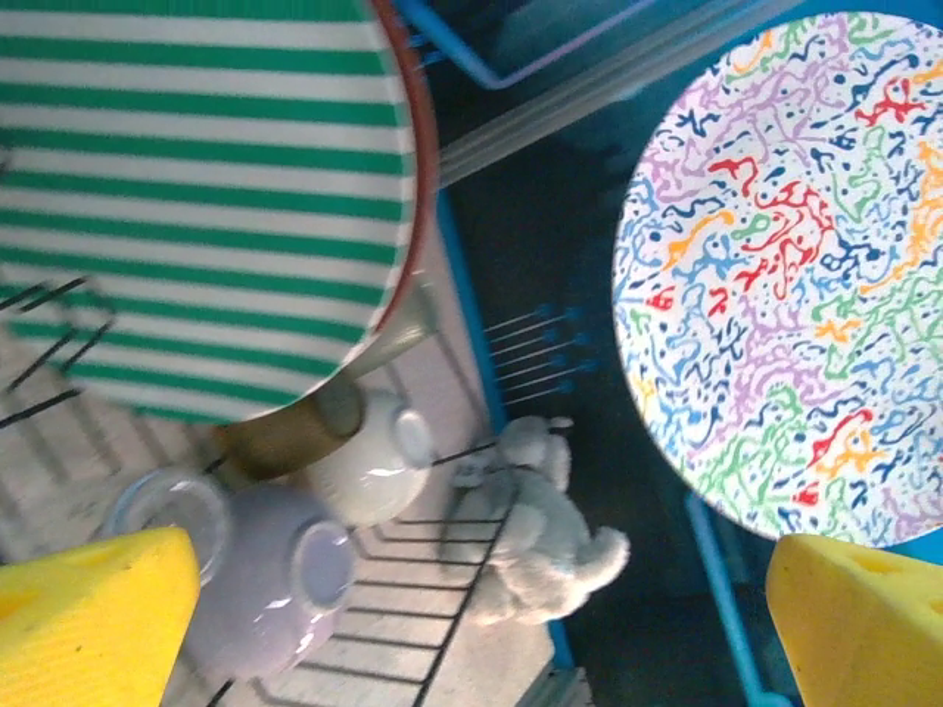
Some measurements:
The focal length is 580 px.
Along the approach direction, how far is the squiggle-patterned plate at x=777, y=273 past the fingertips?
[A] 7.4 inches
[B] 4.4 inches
A
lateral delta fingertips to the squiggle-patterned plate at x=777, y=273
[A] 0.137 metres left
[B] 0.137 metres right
B
